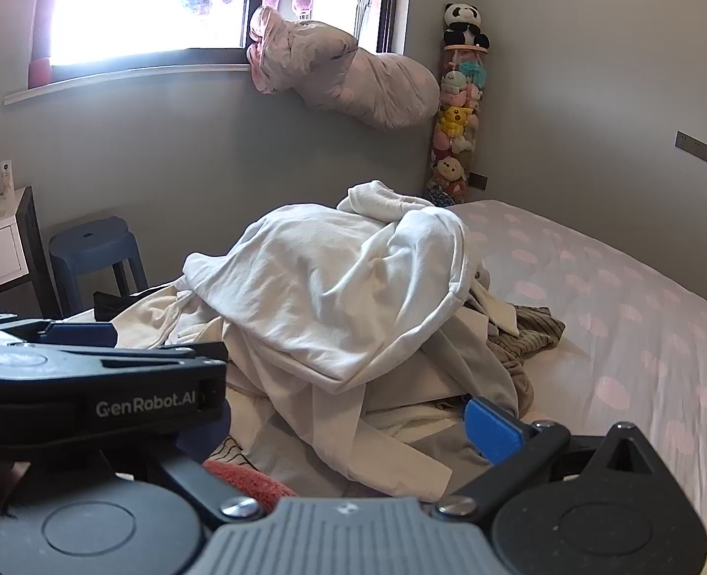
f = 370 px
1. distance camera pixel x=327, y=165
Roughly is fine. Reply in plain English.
Maybe 144 cm.
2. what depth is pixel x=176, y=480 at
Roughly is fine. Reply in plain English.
Maybe 6 cm.
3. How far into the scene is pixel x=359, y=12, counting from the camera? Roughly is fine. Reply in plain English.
About 119 cm.
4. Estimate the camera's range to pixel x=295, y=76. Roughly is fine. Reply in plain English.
Pixel x=295, y=76 sits about 100 cm away.
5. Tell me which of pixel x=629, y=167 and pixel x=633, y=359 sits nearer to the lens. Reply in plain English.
Pixel x=633, y=359 is nearer.
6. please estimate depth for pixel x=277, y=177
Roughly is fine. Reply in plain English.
I'd say 131 cm.
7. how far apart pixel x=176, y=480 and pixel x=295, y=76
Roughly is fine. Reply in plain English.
roughly 118 cm
